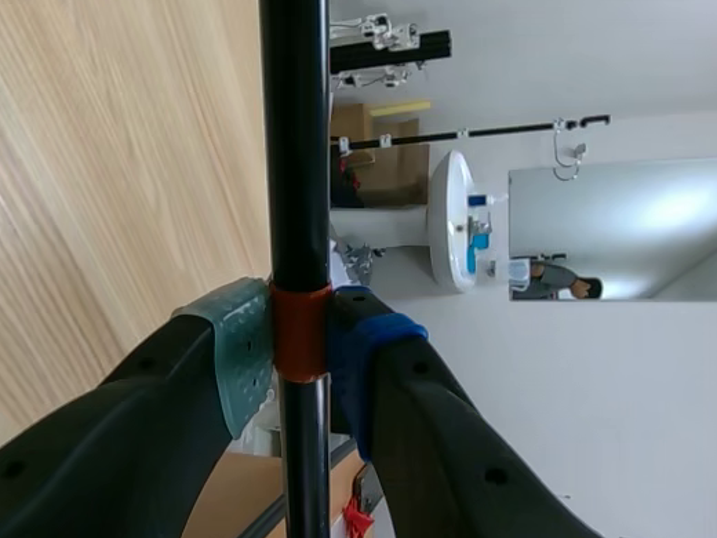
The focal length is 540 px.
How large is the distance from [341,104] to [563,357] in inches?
57.34

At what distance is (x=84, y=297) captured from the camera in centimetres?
30.2

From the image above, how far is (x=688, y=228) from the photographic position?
7.344ft

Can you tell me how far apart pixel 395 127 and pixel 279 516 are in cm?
220.9

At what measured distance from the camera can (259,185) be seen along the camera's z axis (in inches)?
20.41

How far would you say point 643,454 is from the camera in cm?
210.7

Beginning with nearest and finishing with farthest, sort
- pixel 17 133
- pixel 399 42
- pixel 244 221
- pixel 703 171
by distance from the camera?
pixel 17 133 < pixel 244 221 < pixel 399 42 < pixel 703 171

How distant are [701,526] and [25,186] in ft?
8.153

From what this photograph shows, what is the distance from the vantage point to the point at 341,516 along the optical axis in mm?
700

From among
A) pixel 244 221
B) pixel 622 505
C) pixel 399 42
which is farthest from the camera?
pixel 622 505

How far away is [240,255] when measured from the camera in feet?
1.570

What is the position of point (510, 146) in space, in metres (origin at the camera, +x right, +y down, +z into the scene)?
(0.705, -0.564, 2.527)

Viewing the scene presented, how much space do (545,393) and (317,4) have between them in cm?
236.8

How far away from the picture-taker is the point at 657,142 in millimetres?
2345

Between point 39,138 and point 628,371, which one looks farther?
point 628,371

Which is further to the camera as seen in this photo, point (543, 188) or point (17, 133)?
point (543, 188)

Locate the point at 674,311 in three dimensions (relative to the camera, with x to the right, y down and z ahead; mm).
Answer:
(1285, 171, 2187)

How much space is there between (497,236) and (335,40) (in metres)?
1.113

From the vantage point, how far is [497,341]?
2360 mm

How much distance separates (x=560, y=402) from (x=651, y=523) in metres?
0.554

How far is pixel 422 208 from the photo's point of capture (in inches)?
90.71

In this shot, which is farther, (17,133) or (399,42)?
(399,42)

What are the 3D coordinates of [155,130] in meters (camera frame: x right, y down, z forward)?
(-0.139, -0.094, 0.368)
